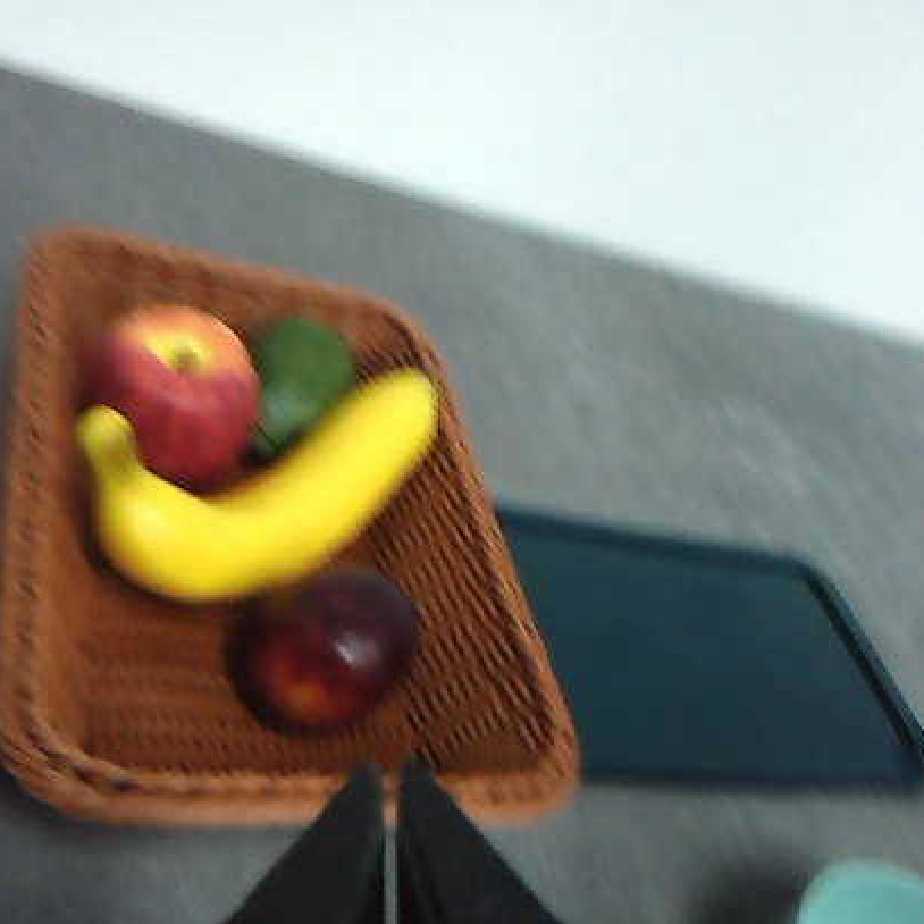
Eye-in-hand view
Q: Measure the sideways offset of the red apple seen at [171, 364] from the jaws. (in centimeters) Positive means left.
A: +8.5
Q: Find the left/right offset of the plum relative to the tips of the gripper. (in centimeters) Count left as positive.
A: +2.5
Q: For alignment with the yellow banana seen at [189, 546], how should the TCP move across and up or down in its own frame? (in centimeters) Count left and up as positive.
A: (+7.2, -5.5)
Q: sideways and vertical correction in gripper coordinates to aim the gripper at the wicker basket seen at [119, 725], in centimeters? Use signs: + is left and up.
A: (+9.5, -11.2)
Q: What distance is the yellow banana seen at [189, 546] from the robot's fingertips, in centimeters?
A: 24.9
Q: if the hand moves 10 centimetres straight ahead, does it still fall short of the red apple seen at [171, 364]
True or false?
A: true
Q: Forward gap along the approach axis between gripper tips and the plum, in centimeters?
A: 20.7
